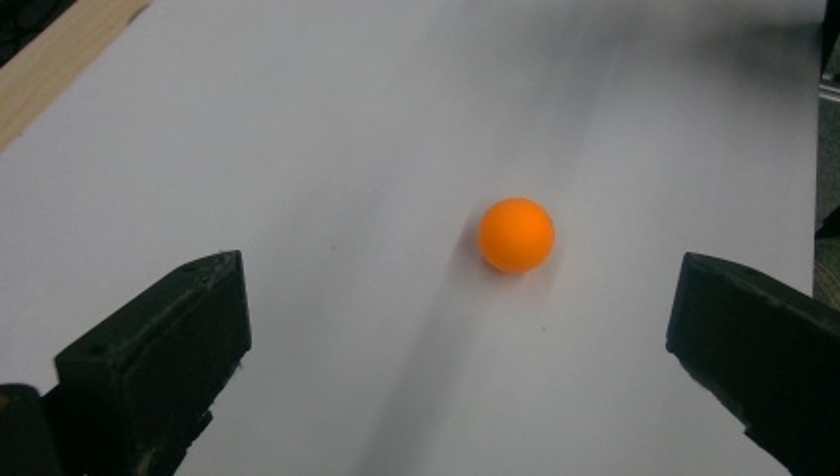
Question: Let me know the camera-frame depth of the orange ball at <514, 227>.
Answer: 219 millimeters from the camera.

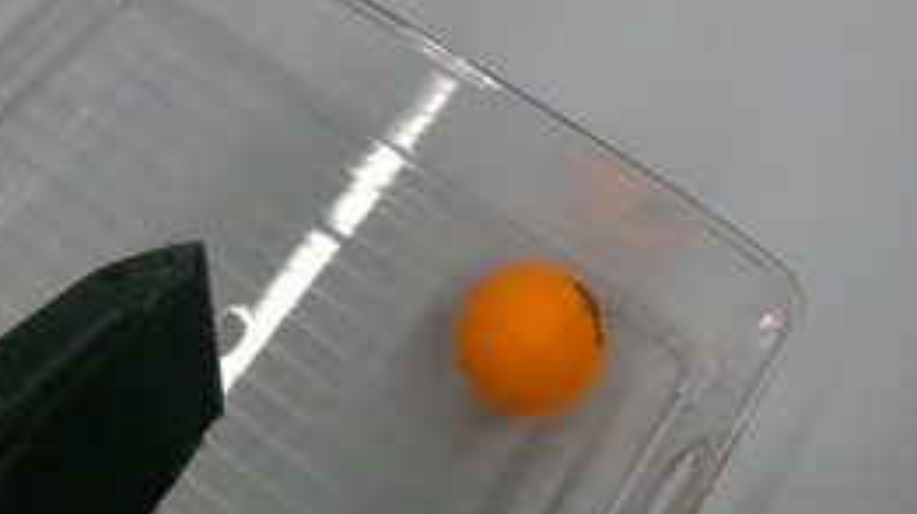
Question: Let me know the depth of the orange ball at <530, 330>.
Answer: 189 millimeters from the camera.

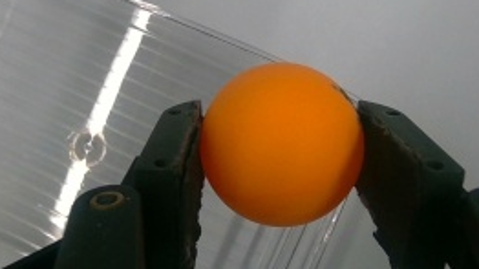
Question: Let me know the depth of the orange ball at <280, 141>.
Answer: 77 millimeters from the camera.

